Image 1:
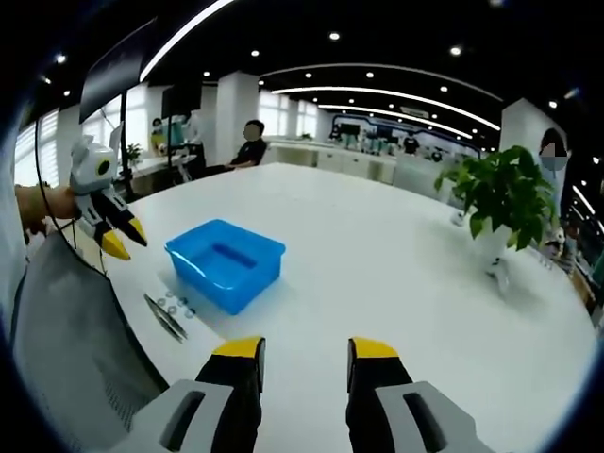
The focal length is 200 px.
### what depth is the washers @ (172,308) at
Depth: 8.7 inches.

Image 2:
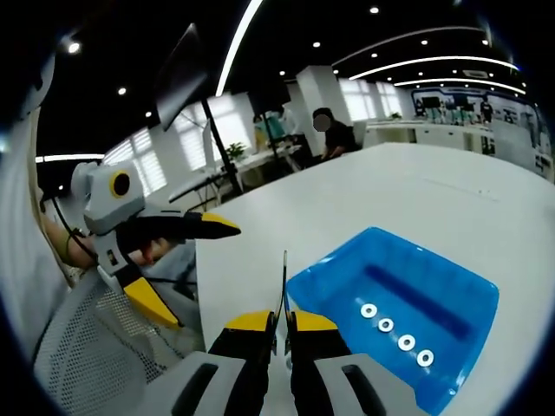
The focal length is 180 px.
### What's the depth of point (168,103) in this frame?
Its depth is about 26.2 inches.

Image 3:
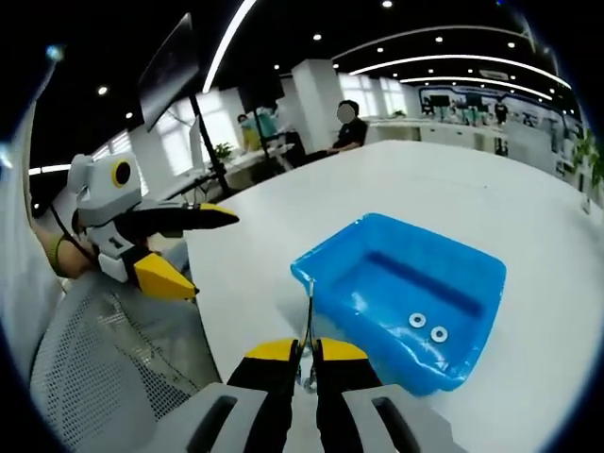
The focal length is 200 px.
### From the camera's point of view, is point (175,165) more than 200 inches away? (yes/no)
no

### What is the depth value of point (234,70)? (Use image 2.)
Close to 106.3 inches.

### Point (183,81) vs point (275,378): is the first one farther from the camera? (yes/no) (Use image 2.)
yes

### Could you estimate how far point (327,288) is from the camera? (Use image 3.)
Somewhere near 8.4 inches.

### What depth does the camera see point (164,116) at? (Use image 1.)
Roughly 51.2 inches.

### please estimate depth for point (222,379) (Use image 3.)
5.7 inches or so.

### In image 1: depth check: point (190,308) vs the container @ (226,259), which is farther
Farther: the container @ (226,259)

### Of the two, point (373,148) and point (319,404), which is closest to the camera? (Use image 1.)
Point (319,404) is closest.

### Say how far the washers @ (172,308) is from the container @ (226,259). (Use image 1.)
I'd say 5.1 inches.

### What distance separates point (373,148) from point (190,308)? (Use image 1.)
Estimated: 215.9 inches.

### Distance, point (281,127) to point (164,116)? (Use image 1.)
Best guess: 178.8 inches.

